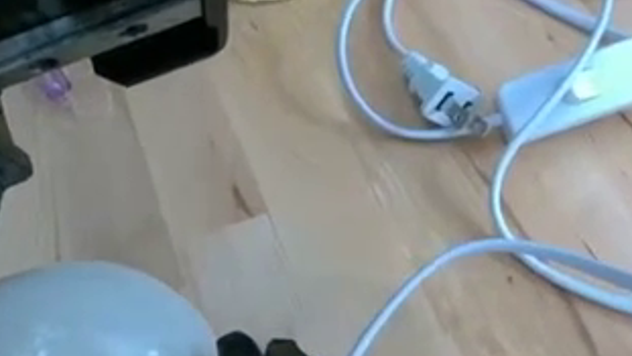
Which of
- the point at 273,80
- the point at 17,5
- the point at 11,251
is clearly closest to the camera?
the point at 17,5

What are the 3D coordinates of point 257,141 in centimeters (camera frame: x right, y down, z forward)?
(-2.8, -1.6, 30.4)

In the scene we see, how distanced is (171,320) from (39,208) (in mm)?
203

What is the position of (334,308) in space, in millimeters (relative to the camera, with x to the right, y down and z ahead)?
(7, 51, 259)

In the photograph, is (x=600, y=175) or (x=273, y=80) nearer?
(x=600, y=175)

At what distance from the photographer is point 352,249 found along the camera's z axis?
274mm

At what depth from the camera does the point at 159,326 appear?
110 millimetres

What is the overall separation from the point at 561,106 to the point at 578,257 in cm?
6.1

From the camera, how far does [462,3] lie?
1.138 feet

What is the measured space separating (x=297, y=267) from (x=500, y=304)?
0.256 feet

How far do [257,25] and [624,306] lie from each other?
0.207 meters

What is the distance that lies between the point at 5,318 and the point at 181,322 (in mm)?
31

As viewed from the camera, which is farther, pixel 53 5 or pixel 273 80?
pixel 273 80

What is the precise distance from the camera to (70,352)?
10.1 cm

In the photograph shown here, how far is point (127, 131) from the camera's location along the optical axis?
31.0 centimetres

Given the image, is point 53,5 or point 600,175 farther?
point 600,175

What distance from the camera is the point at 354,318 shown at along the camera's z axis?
0.843 feet

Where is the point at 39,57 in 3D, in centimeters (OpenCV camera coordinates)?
(-5.5, -2.4, 12.9)

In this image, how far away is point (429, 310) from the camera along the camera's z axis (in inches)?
10.20

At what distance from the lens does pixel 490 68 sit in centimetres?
32.4

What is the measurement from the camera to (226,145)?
0.998 ft

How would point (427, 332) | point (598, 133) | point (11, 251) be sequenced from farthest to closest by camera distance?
1. point (598, 133)
2. point (11, 251)
3. point (427, 332)

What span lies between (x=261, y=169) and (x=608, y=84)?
142 mm
